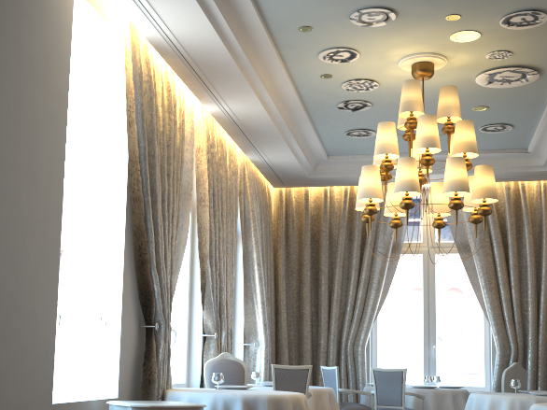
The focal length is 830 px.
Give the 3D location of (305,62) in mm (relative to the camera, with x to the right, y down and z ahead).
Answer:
(336, -1525, 9007)

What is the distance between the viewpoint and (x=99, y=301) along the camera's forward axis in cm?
754

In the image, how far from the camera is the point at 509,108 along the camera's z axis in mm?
10578

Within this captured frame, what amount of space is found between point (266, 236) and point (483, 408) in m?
4.57

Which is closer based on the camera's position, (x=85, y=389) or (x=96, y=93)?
(x=85, y=389)

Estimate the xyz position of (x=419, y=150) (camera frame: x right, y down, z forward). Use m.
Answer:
(1.45, -0.54, 8.45)

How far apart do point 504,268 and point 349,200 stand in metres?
2.68

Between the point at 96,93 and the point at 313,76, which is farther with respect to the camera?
the point at 313,76

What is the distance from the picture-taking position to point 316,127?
450 inches

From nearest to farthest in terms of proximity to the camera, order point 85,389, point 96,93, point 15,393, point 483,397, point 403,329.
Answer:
point 15,393 → point 85,389 → point 96,93 → point 483,397 → point 403,329

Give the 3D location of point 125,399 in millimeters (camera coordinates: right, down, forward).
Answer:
(-1369, 1799, 7520)

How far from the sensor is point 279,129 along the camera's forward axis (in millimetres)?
10698

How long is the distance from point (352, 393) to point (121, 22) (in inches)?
300

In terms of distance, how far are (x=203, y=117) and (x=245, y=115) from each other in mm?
562

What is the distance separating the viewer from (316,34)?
8.25 m

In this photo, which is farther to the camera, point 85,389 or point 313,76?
point 313,76

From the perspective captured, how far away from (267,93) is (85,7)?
9.45 ft

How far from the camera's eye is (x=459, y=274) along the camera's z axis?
65.6ft

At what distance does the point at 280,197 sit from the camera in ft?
46.1

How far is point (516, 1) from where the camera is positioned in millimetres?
7556

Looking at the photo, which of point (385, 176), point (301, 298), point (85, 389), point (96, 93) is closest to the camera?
point (85, 389)

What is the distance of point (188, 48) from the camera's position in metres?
7.91

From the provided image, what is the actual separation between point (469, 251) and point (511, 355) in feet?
5.76
